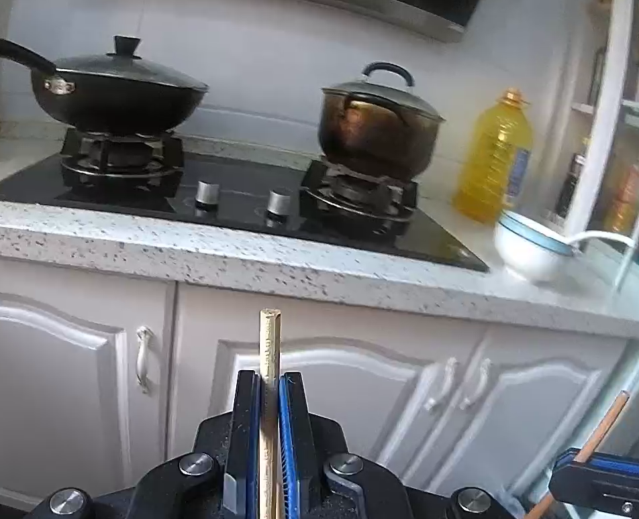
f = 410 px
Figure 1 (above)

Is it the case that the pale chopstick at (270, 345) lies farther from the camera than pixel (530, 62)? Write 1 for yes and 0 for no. 0
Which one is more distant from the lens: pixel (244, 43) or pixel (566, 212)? pixel (566, 212)
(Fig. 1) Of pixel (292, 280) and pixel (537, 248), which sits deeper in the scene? pixel (537, 248)
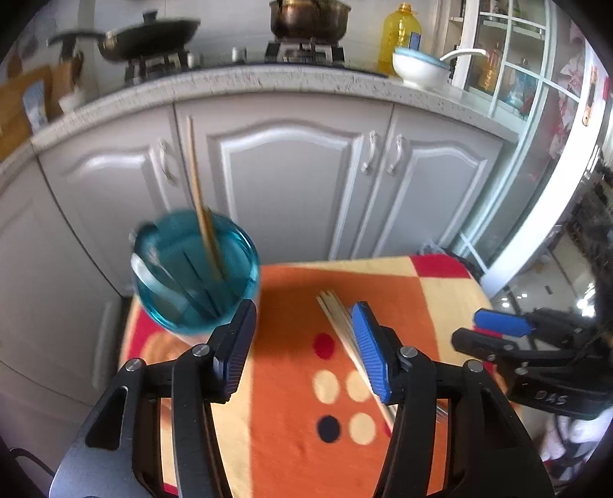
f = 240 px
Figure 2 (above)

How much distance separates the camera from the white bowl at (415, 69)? 0.360 metres
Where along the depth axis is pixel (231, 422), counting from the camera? 0.204 metres
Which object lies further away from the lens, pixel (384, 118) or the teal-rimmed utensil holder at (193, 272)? pixel (384, 118)
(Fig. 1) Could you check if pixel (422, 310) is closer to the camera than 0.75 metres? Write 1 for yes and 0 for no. 1
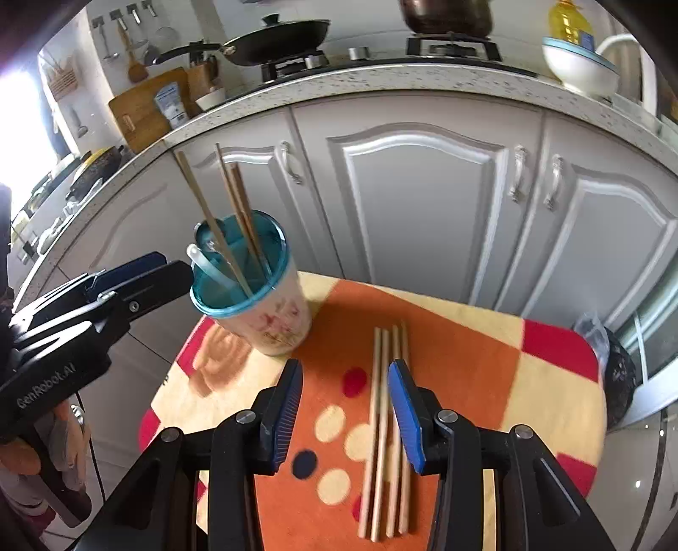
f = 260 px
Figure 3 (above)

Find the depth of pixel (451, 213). 0.460 metres
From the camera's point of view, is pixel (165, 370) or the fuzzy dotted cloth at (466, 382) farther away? pixel (165, 370)
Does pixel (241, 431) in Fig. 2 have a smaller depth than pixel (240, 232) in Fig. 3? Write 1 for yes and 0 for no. 1
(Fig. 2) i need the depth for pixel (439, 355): 0.270 metres
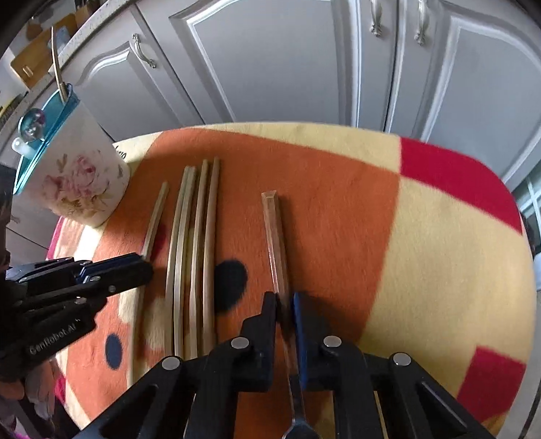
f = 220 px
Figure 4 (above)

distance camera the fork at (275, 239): 0.137 metres
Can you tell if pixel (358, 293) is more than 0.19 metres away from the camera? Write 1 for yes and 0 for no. 0
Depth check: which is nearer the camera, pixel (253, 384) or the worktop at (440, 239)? pixel (253, 384)
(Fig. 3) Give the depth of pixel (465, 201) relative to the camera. 0.424 metres
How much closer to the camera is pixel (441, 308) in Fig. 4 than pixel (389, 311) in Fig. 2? 0.219 metres
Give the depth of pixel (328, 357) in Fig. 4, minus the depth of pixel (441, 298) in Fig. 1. -0.442 metres
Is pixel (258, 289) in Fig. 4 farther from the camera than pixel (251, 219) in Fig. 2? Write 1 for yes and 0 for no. 0
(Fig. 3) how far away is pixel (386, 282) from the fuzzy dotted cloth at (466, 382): 0.496 metres
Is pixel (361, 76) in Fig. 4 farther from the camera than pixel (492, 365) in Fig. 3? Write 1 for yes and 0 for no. 1
